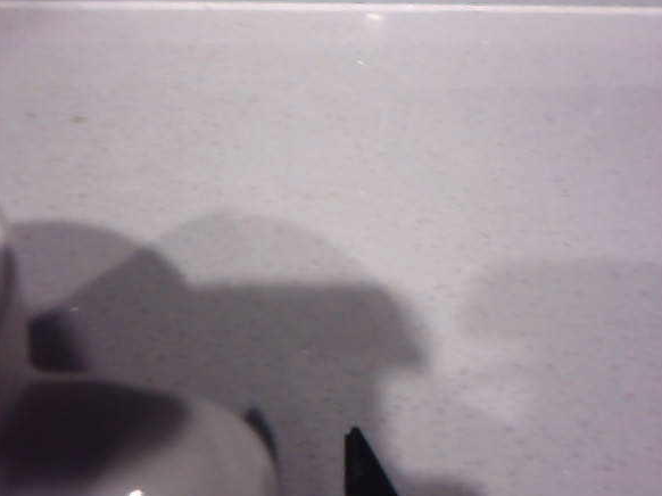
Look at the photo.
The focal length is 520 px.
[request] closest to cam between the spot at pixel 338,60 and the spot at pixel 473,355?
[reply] the spot at pixel 473,355
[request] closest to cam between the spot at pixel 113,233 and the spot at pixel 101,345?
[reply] the spot at pixel 101,345
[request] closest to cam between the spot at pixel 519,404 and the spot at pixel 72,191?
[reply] the spot at pixel 519,404
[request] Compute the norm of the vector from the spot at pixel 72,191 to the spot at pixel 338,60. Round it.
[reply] 13cm
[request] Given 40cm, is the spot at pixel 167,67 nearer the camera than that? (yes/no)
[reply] yes
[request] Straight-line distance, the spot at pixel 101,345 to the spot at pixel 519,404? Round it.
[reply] 12cm
